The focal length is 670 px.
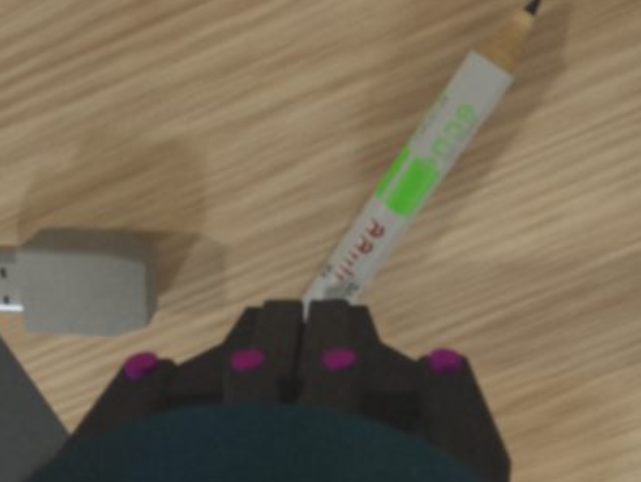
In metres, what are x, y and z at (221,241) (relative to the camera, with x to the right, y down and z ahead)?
(-0.019, 0.000, 0.134)

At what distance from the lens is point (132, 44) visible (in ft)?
0.39

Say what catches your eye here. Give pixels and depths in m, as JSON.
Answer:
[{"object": "plug", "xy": [76, 282], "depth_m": 0.126}, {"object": "pen", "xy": [424, 162], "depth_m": 0.118}]

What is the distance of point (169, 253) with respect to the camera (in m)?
0.14

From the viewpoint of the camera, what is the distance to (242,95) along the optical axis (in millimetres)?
123

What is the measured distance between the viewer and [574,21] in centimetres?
11.6

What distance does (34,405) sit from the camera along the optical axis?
150 mm

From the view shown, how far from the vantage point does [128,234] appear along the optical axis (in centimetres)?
13.3

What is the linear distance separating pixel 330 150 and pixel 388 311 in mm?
36

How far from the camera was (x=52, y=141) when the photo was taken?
12.7 cm

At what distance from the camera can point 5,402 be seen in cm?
15.0

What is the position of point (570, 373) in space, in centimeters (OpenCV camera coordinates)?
(5.4, 2.9, 14.4)
